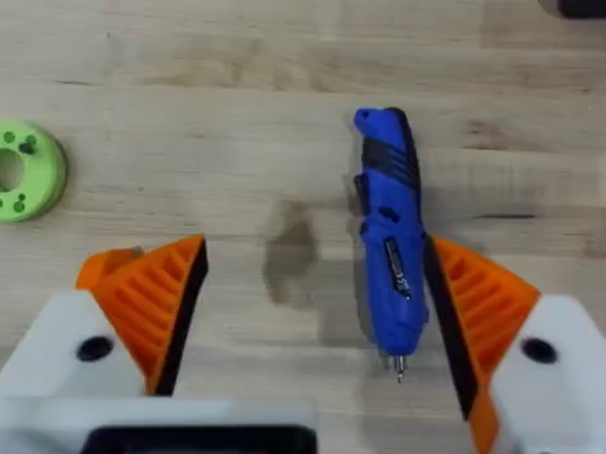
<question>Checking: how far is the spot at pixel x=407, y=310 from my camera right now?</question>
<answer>371 millimeters</answer>
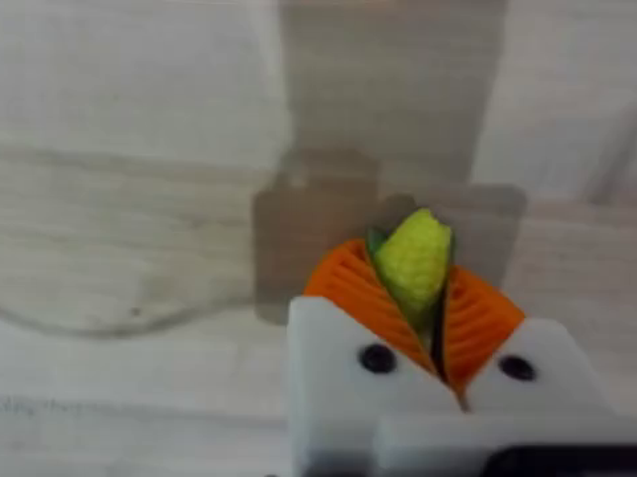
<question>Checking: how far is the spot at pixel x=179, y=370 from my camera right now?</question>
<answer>232 millimeters</answer>
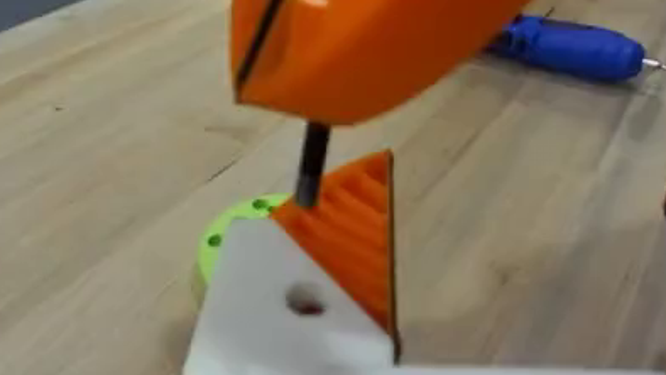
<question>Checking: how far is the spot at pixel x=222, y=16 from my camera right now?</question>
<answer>648 millimeters</answer>
